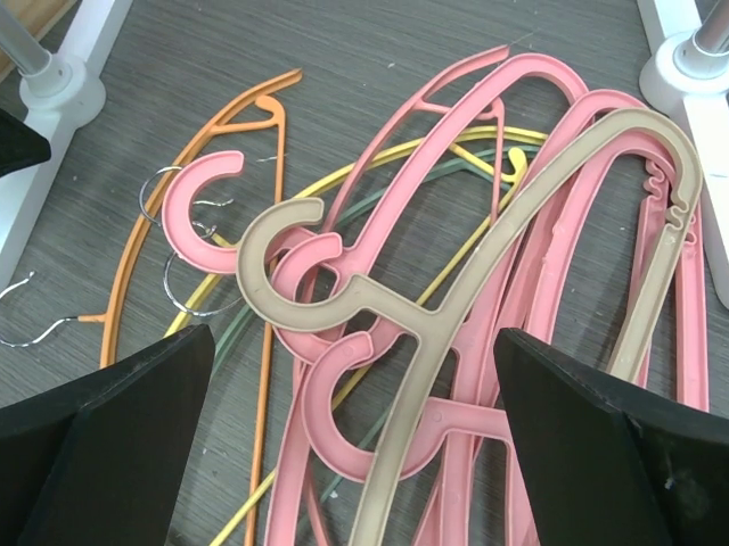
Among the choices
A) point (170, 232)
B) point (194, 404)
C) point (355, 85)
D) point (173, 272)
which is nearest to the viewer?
point (194, 404)

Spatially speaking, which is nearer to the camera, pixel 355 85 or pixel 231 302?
pixel 231 302

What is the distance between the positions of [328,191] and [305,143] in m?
0.050

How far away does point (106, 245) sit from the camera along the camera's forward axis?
1.192ft

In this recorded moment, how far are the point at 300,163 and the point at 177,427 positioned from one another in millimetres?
279

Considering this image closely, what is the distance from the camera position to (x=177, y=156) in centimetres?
38.6

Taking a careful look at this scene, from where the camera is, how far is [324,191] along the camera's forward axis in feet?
1.122

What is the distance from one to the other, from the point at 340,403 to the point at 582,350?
15.5 cm

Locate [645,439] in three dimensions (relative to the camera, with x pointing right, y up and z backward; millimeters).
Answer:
(42, -25, -73)

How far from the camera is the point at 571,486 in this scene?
97 mm

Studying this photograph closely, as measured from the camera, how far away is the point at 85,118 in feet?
1.307

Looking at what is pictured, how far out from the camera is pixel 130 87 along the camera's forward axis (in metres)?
0.414

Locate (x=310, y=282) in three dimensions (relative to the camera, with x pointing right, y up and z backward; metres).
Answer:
(-0.033, -0.006, -0.299)

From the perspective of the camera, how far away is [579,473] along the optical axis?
9.4cm

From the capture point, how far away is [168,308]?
1.121 feet

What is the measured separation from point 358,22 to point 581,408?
405 mm

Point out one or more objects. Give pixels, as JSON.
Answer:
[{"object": "tangled hangers", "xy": [427, 328]}]

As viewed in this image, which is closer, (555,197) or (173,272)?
(555,197)
